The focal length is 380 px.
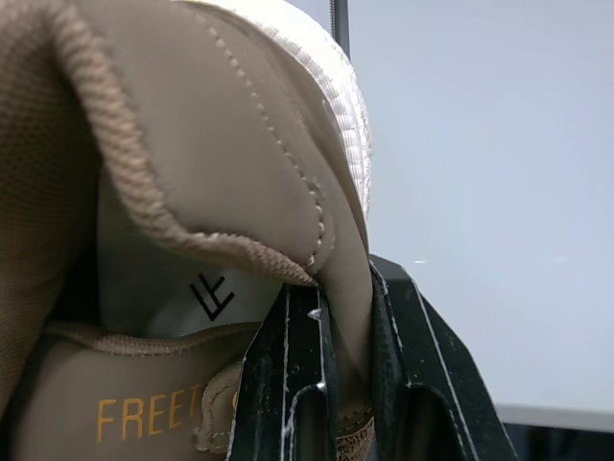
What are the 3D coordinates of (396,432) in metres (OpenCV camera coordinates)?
(0.016, 0.035, 0.065)

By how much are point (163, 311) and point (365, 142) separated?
0.080 m

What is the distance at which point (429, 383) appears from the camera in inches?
2.42

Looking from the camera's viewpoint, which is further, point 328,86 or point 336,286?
point 328,86

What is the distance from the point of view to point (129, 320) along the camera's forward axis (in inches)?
4.54

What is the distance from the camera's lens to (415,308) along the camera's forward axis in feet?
0.229

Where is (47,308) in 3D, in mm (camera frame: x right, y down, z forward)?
(-65, 19, 94)

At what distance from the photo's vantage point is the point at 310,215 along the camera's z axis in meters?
0.067

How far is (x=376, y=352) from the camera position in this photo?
73 mm

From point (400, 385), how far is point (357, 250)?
0.083 feet

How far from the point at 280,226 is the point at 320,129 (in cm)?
2.3

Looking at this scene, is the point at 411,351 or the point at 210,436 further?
the point at 210,436

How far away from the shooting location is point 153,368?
91 mm

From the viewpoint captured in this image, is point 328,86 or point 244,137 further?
point 328,86

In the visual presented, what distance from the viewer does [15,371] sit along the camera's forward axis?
0.091m

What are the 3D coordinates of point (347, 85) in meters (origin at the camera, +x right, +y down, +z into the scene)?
(0.013, -0.044, 0.110)

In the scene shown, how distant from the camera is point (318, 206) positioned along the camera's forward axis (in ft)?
0.222

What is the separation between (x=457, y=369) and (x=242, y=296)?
6.6 centimetres

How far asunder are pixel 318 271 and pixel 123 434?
0.064 meters

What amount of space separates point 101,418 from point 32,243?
0.151 ft

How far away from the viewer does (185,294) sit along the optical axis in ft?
0.368
